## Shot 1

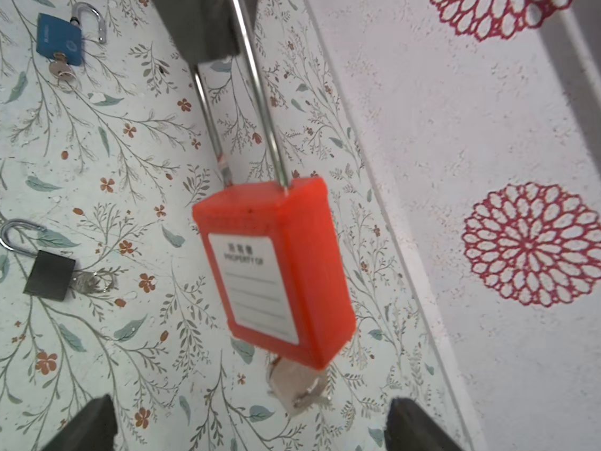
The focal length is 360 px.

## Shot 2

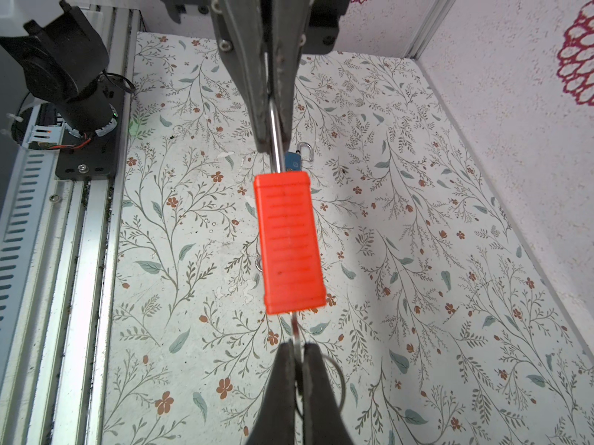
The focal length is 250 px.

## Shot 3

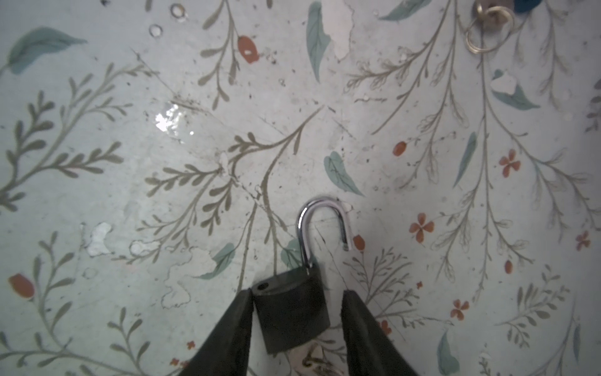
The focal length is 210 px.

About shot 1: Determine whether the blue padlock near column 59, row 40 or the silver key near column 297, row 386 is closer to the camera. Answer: the blue padlock
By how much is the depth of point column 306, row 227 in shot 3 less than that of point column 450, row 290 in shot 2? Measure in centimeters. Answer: 31 centimeters
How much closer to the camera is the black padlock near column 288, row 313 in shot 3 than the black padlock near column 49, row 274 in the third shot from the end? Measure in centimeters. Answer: 17 centimeters
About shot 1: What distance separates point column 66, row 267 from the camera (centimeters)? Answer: about 26 centimeters
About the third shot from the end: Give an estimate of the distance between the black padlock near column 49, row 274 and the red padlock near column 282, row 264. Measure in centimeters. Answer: about 25 centimeters
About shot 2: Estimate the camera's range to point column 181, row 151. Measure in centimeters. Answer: about 42 centimeters
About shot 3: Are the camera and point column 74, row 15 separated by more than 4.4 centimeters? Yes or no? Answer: yes
